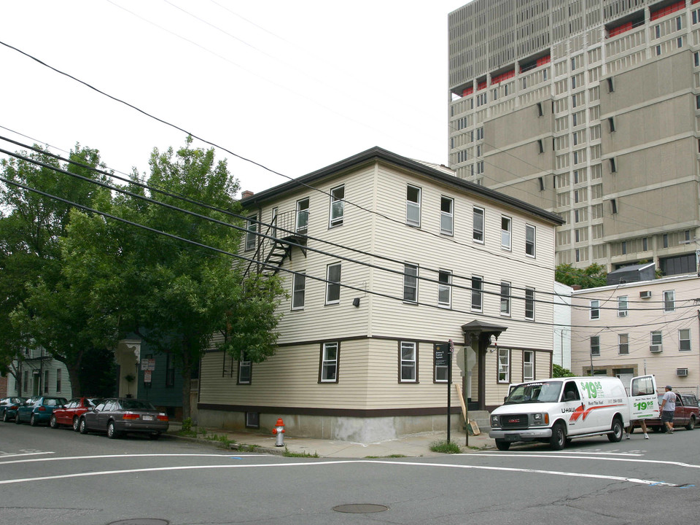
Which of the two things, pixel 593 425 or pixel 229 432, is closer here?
pixel 593 425

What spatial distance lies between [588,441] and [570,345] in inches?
1096

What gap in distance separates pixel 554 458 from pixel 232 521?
9.86 metres

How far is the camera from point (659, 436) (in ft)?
75.3

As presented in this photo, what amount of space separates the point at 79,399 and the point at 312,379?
35.3 feet

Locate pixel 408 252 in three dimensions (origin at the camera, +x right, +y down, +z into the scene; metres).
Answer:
(2.12, -0.36, 24.27)

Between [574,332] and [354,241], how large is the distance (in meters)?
30.6

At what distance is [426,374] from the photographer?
24268 mm

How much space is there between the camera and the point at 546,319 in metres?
30.2

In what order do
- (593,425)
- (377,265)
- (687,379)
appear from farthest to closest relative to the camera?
(687,379), (377,265), (593,425)

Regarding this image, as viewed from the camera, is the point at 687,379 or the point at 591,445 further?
the point at 687,379

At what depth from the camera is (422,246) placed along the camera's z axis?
24862mm

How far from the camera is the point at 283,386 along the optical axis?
83.8 feet

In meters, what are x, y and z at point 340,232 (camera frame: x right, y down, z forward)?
(-0.33, -1.08, 24.52)

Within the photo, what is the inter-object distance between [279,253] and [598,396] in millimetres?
12950

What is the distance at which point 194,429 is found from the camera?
85.2 ft

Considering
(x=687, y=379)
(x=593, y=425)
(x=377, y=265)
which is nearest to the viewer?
(x=593, y=425)

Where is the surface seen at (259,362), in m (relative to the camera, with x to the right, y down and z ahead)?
(-3.46, 3.85, 25.80)

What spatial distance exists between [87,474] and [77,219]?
1268cm

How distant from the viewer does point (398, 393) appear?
75.7ft

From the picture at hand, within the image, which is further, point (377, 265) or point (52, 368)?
point (52, 368)

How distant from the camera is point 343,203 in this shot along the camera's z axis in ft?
81.4

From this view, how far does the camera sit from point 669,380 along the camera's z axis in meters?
44.7
